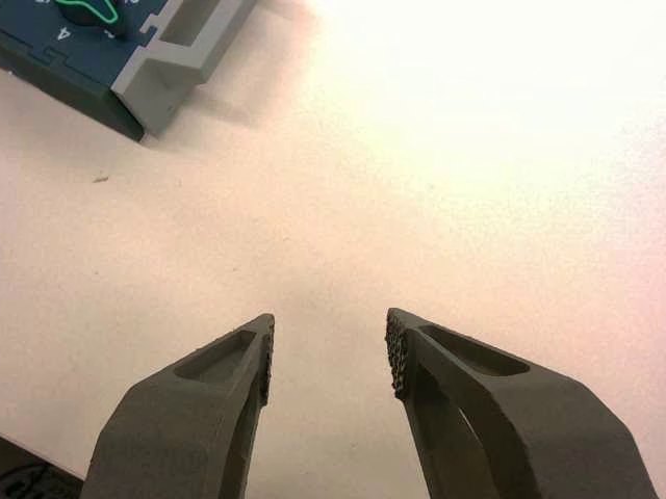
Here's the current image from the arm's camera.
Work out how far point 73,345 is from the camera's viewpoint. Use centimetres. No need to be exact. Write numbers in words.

thirty-four centimetres

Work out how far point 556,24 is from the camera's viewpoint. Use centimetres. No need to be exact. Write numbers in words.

forty-two centimetres

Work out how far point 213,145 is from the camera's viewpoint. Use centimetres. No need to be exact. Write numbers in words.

thirty-eight centimetres

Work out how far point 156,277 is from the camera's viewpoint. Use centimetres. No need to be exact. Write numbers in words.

thirty-six centimetres

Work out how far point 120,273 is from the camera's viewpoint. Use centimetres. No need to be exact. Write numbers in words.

thirty-five centimetres

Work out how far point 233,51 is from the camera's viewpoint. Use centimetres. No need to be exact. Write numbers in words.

thirty-nine centimetres

